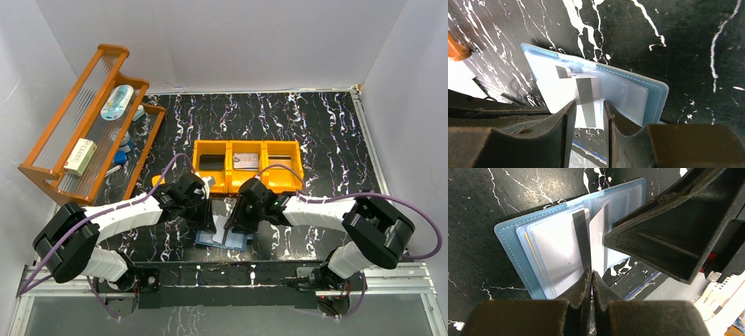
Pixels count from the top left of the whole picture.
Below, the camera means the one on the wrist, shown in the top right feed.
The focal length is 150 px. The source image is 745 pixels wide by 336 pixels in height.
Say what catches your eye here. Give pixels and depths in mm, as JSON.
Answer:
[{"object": "grey card", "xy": [586, 94], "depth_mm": 145}]

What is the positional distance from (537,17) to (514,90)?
0.254 metres

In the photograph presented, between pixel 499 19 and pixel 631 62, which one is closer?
pixel 631 62

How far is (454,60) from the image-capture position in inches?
13.03

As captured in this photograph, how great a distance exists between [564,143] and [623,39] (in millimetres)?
78

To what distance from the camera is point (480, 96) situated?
0.610 meters

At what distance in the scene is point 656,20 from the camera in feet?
0.267

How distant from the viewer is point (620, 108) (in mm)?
139

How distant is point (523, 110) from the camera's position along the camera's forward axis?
0.151 metres

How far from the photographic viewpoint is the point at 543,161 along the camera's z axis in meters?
0.062

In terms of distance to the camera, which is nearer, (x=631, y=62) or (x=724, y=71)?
(x=724, y=71)

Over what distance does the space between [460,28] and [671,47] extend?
1.261ft

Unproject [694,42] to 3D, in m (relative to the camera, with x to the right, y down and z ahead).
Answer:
(0.050, -0.022, 0.077)

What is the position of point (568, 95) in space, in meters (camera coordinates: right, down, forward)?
(-0.027, 0.009, 0.146)

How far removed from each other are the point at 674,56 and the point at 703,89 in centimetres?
2.7

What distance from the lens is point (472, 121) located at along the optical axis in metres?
0.123

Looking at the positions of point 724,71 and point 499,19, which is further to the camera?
point 499,19

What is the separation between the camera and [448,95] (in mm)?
125
